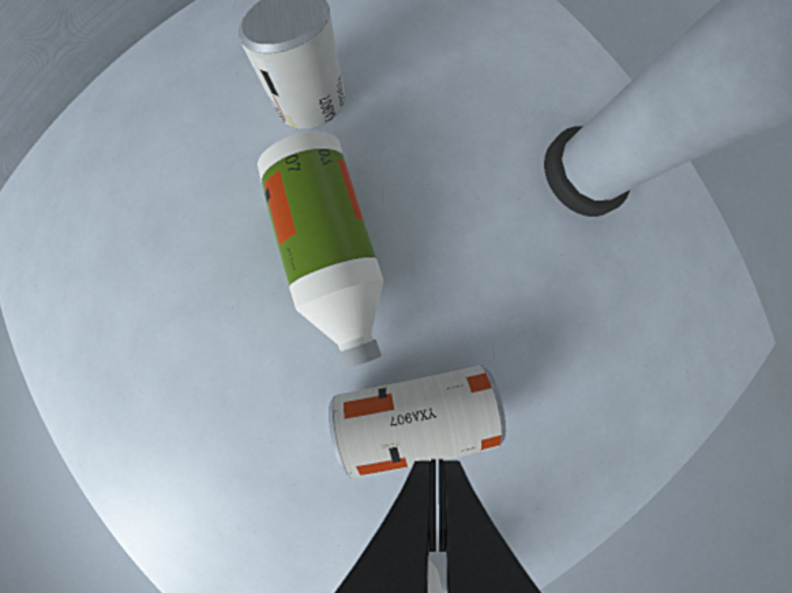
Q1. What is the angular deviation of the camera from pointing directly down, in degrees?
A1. 3

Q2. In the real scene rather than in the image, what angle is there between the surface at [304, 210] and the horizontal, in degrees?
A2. 5

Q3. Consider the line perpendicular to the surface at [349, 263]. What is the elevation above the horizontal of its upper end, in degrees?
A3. 62

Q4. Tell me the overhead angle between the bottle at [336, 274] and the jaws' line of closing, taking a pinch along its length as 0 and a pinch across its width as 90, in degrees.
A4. 72

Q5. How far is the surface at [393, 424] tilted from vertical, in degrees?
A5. 70

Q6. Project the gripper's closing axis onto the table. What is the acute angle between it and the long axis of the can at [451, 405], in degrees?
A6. 11

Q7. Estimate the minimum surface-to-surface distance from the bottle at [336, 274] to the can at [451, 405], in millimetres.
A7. 19

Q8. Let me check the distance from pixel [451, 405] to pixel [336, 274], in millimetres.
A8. 117

